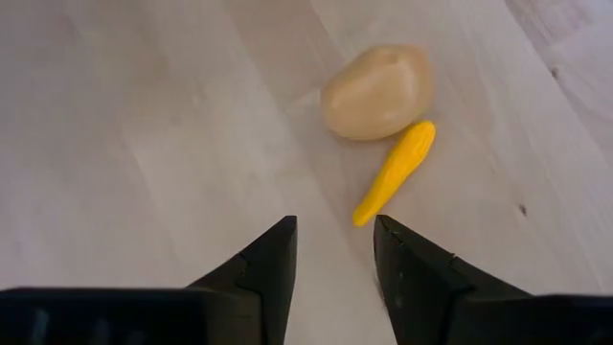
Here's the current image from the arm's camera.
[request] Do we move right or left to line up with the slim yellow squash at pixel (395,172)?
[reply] right
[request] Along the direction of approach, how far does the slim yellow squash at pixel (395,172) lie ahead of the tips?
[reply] 2.2 in
